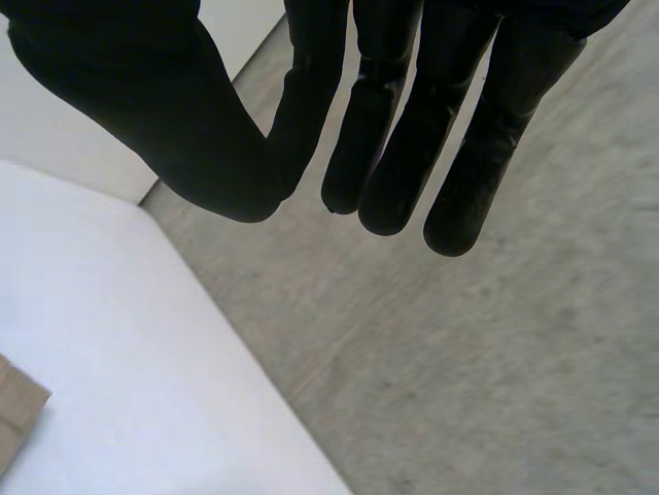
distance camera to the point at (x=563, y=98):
0.589 meters.
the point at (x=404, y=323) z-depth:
0.628 meters.
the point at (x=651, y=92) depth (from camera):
0.543 meters.
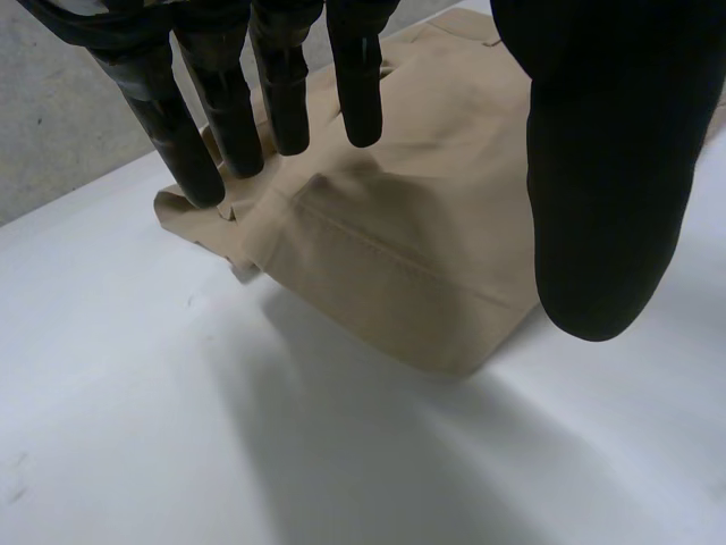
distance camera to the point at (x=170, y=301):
0.284 meters.
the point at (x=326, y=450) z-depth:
0.167 meters.
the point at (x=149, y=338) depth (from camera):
0.259 meters.
